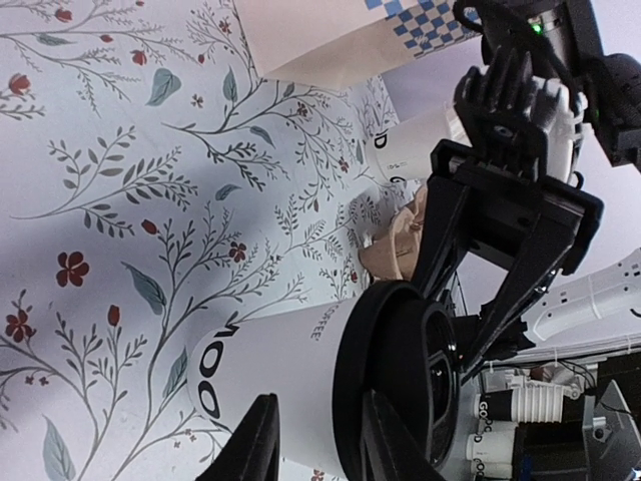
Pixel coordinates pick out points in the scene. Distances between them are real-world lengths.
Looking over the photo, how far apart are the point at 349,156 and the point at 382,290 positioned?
0.796ft

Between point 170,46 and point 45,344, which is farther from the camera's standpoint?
point 170,46

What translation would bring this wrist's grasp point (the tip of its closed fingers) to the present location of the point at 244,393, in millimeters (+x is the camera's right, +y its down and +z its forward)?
(-29, 11, 30)

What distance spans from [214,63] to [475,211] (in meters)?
0.189

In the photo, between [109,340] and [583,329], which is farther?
[583,329]

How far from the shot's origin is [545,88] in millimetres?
90

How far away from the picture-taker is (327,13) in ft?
0.731

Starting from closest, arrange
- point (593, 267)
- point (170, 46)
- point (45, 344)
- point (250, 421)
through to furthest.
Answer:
1. point (250, 421)
2. point (45, 344)
3. point (170, 46)
4. point (593, 267)

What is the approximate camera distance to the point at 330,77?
0.316 m

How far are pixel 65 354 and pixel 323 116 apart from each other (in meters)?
0.275

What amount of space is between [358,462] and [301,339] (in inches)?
1.90

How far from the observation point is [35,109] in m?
0.107

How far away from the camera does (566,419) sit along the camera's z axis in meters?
0.565

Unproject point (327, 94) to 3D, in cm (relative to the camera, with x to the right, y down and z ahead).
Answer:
(0.9, -13.9, 31.9)

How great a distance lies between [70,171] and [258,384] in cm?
12.0

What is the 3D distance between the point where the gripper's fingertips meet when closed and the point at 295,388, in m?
0.014

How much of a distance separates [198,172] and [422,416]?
16.2cm

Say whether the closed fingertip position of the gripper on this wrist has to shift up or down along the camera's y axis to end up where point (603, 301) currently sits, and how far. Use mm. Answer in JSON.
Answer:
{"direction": "down", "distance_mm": 31}

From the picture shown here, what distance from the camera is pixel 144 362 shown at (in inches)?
5.37

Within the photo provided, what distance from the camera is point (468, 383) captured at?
624mm

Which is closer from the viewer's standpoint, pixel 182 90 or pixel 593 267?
pixel 182 90

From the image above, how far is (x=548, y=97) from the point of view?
0.292ft

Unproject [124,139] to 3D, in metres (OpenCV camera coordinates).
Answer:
(-0.095, -0.047, 0.145)

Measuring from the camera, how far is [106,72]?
0.450 ft

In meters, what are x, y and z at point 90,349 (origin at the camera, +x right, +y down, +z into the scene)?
(-0.096, 0.048, 0.117)

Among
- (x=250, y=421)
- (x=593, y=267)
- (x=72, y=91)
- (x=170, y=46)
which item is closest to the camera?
(x=250, y=421)

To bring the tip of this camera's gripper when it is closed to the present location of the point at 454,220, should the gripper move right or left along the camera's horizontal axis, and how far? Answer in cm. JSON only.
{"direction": "right", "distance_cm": 6.8}
